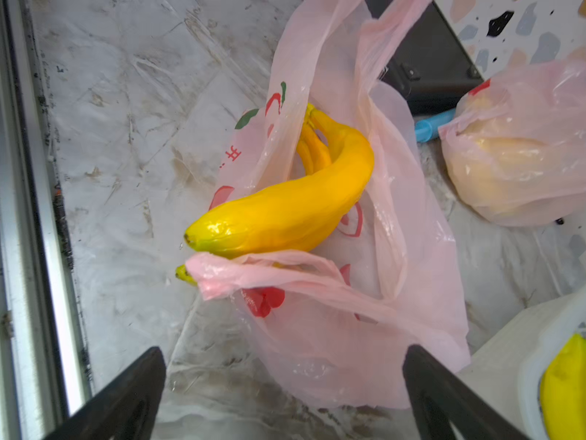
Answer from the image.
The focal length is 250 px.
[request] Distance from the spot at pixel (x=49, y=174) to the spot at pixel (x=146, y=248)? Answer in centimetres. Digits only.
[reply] 10.1
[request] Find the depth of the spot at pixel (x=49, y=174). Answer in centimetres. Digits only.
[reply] 20.6
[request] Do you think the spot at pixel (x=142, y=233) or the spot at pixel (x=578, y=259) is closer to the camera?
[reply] spot at pixel (x=142, y=233)
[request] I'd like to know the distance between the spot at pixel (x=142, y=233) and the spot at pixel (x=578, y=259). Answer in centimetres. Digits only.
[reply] 68.8
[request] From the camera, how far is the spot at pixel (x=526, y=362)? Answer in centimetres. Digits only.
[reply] 19.4
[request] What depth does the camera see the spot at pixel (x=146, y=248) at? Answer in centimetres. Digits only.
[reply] 21.4
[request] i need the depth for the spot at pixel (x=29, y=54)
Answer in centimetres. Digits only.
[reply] 23.1
